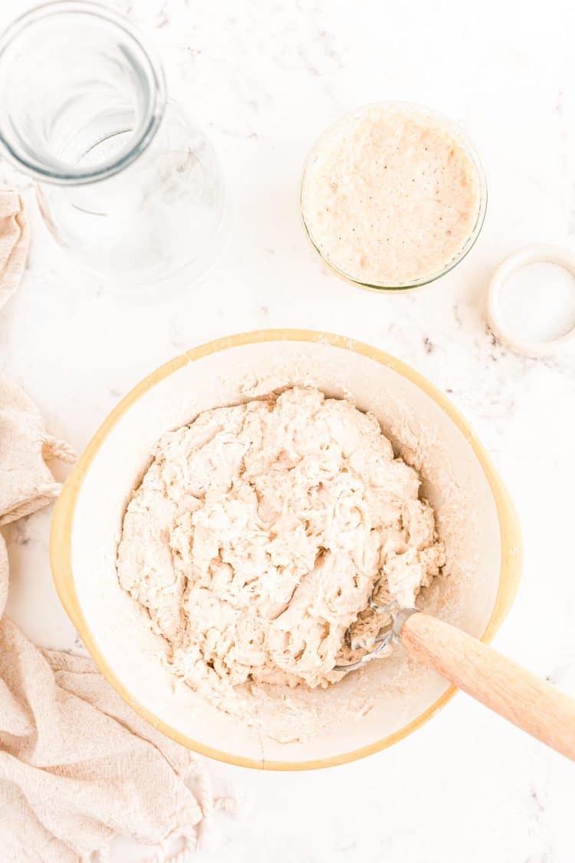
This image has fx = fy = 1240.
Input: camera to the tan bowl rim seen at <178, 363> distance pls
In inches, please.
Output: Close to 26.1in.
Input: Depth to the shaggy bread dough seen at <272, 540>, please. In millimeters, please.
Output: It's roughly 679mm from the lens.
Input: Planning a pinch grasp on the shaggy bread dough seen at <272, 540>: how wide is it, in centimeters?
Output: Around 16.4cm across.
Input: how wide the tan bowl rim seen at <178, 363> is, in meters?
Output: It measures about 0.244m.
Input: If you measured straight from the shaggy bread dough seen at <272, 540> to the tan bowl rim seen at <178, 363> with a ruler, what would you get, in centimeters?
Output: The distance is about 11.0cm.
